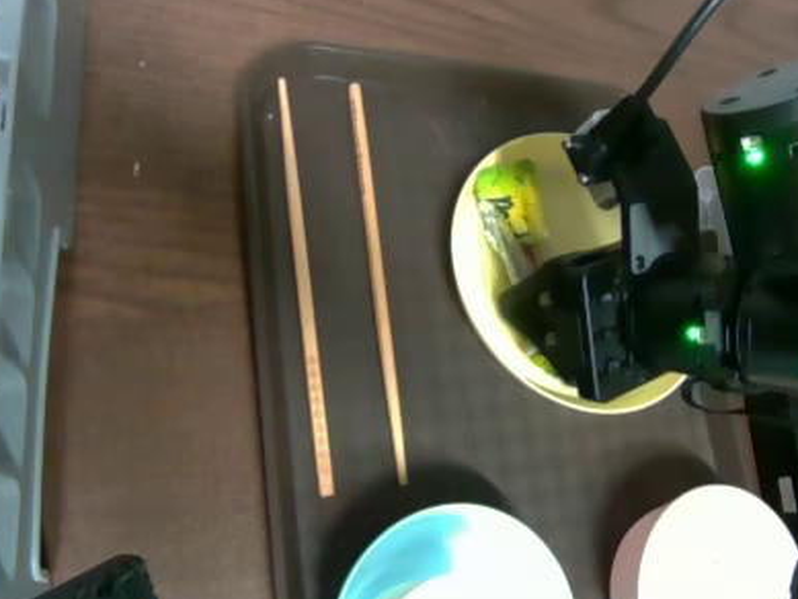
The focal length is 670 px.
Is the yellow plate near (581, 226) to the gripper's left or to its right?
From what I can see, right.
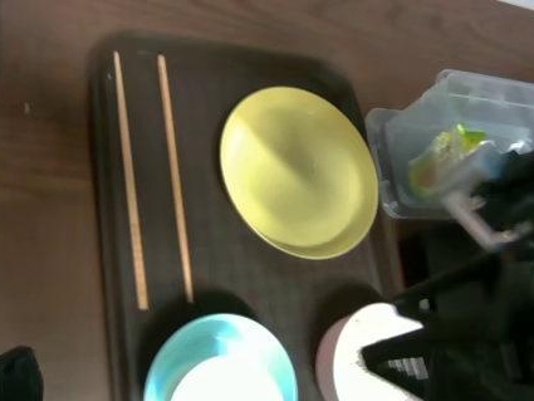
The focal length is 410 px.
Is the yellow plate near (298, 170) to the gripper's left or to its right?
From what I can see, right.
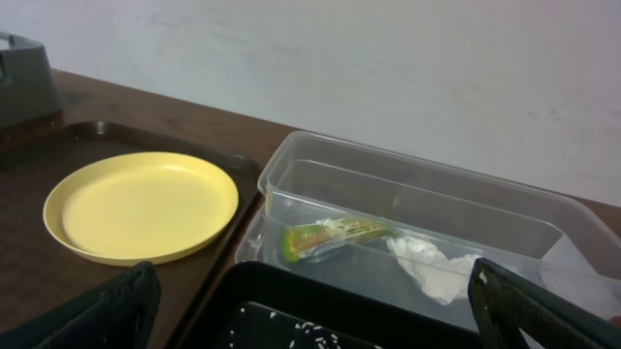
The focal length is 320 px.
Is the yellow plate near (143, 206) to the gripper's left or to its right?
From what I can see, left.
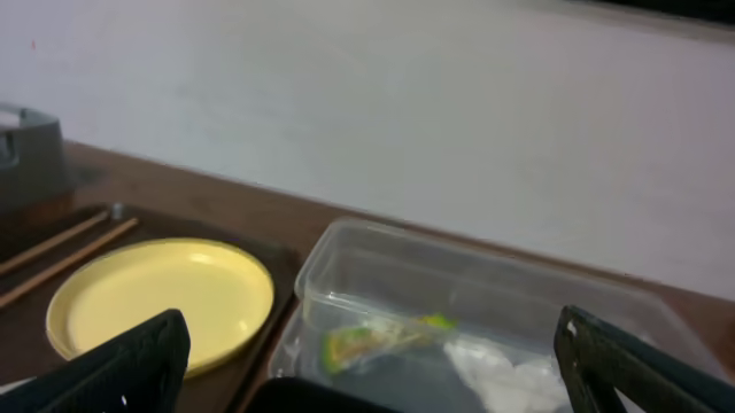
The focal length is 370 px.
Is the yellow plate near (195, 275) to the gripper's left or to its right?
From what I can see, left.
